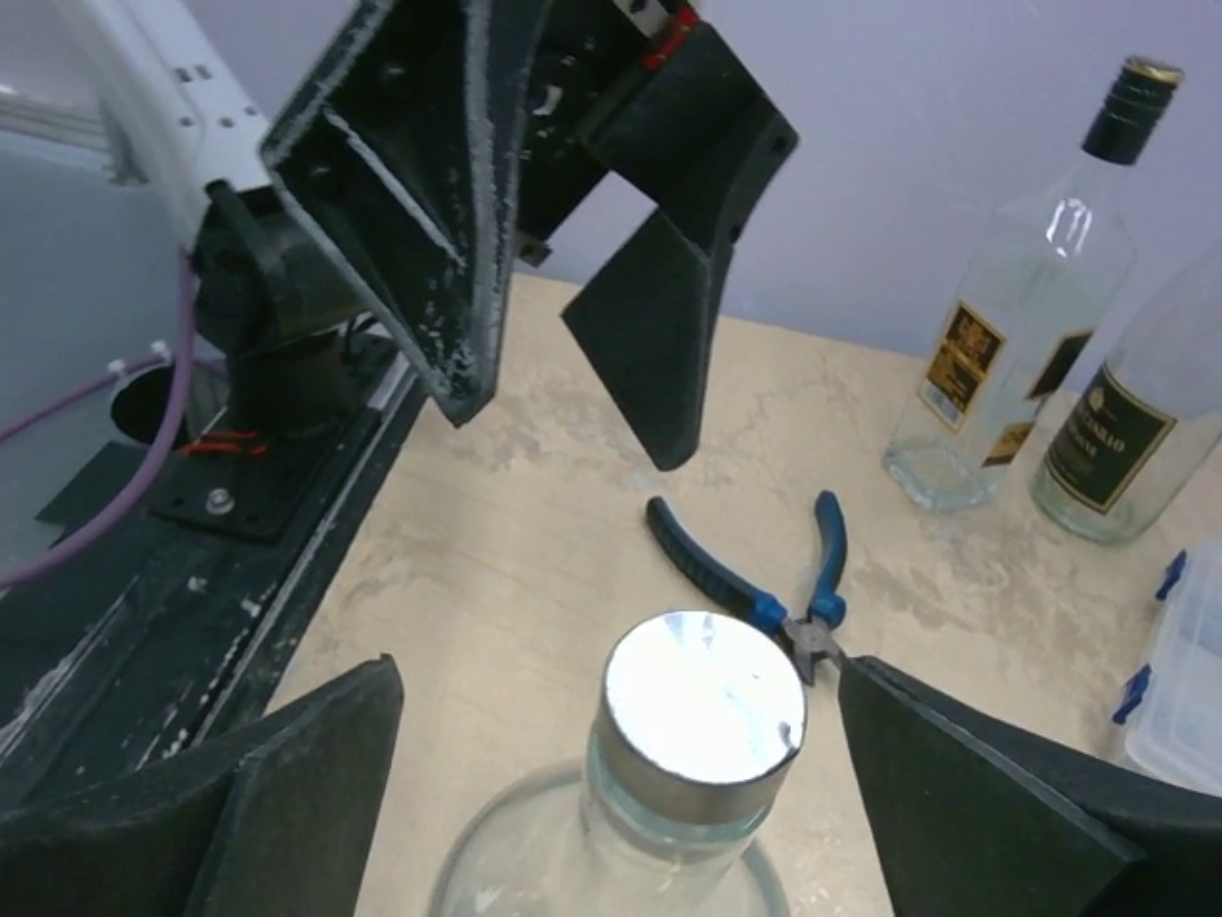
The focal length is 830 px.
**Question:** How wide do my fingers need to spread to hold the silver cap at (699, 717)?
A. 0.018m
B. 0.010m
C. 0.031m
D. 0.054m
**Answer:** C.

